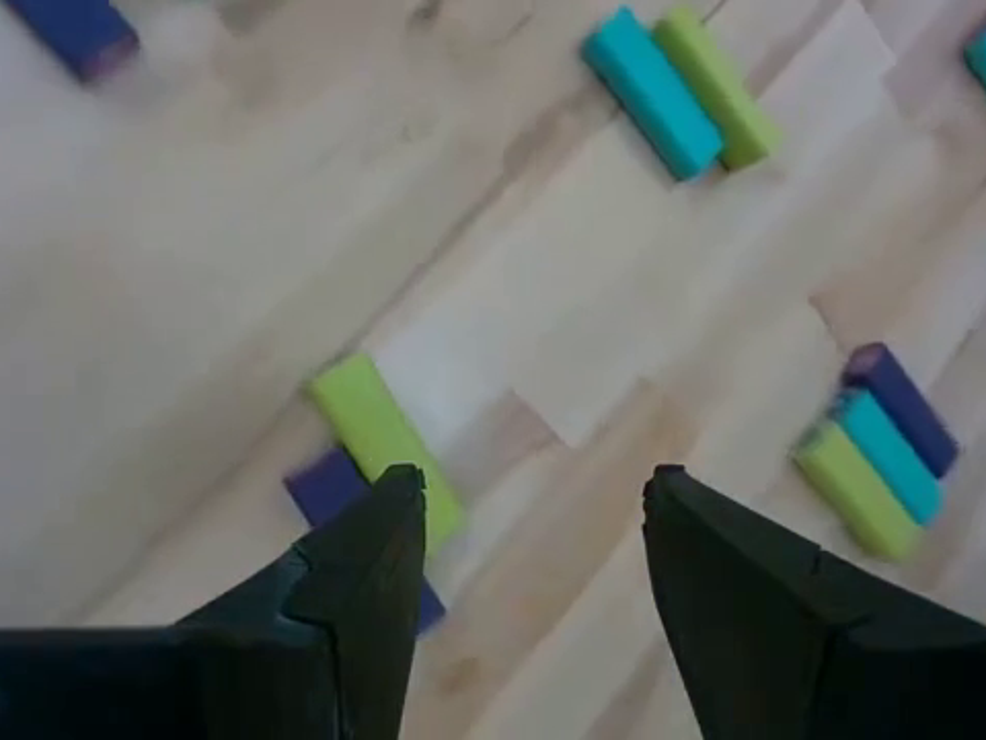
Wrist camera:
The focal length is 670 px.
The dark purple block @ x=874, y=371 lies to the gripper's right.
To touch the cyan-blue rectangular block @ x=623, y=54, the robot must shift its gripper 52 millimeters to the right, 88 millimeters up and 215 millimeters forward.
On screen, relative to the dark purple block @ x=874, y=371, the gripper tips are lower.
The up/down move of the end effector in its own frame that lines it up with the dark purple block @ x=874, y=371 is 53 millimeters down.
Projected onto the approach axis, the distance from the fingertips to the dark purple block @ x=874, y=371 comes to 210 millimeters.
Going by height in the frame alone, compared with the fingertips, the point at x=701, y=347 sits higher.
